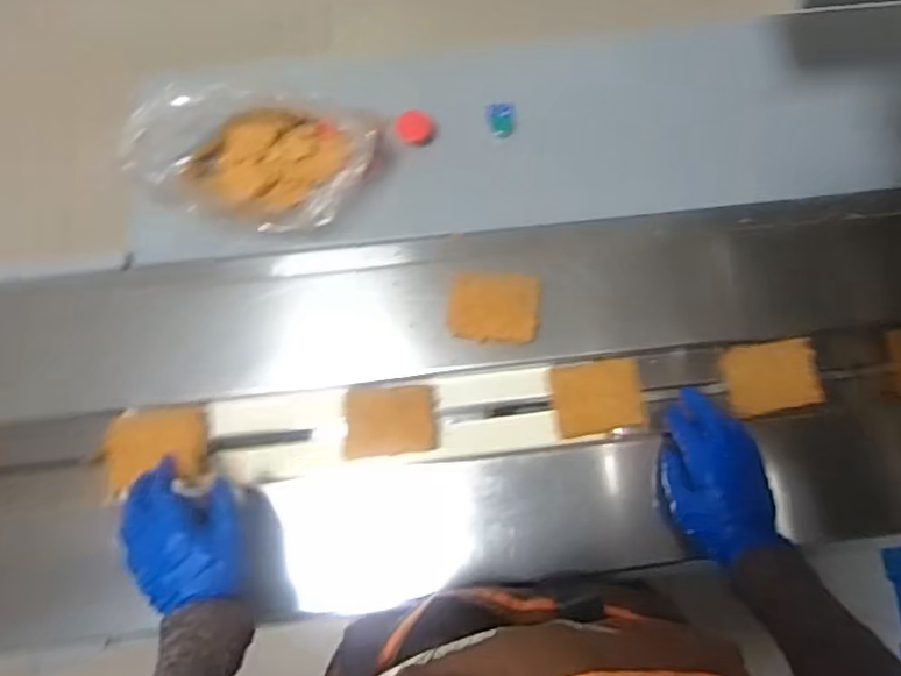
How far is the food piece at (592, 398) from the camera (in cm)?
71.0
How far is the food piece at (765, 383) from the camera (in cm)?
72.4
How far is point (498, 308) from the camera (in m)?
0.694
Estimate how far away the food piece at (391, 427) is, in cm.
71.0
